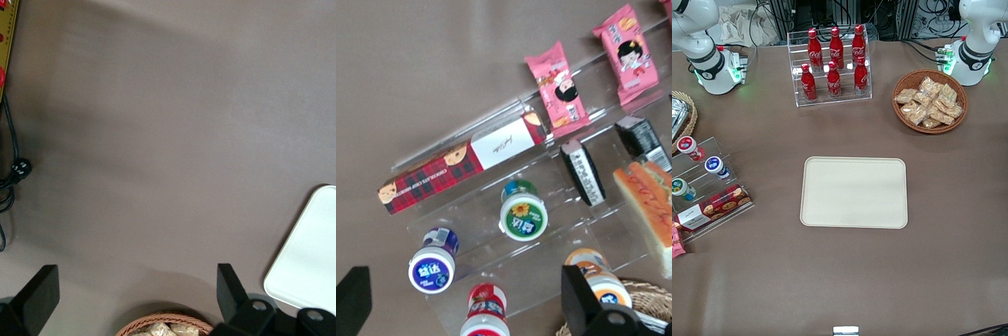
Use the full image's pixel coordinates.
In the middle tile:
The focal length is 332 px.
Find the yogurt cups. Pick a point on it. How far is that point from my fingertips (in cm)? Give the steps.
Where the fingertips would meet: at (468, 269), depth ~ 15.5 cm
Yogurt cups: at (522, 216), depth ~ 38.2 cm
Ahead = object depth - fingertip depth = 38.2 - 15.5 = 22.7 cm
Right of the fingertips ~ 4.7 cm
Down from the fingertips ~ 1.7 cm
Distance = sqrt(ahead**2 + right**2 + down**2) = sqrt(22.7**2 + 4.7**2 + 1.7**2) = 23.2 cm
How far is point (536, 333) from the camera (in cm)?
60.1
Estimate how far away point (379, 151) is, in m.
0.55
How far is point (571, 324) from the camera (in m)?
0.12
